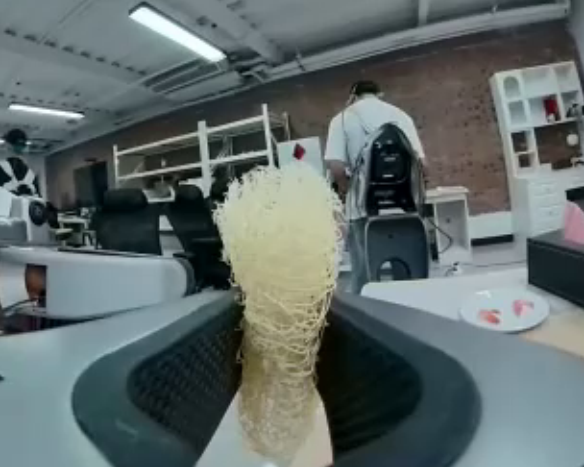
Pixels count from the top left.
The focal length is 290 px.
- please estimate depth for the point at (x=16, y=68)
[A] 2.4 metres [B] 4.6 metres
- [A] 2.4 metres
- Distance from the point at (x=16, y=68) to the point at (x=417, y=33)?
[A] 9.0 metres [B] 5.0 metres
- [B] 5.0 metres
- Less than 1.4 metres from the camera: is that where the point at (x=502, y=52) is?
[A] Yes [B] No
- [B] No
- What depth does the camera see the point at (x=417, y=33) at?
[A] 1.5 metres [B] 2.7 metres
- [B] 2.7 metres
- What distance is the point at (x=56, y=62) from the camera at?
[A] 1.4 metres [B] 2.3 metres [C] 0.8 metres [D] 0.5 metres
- [B] 2.3 metres
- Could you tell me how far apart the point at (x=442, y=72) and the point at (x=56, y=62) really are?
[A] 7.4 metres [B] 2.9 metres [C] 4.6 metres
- [C] 4.6 metres
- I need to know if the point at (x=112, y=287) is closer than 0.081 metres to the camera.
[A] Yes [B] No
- [B] No
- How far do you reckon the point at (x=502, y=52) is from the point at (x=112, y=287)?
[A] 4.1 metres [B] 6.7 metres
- [A] 4.1 metres
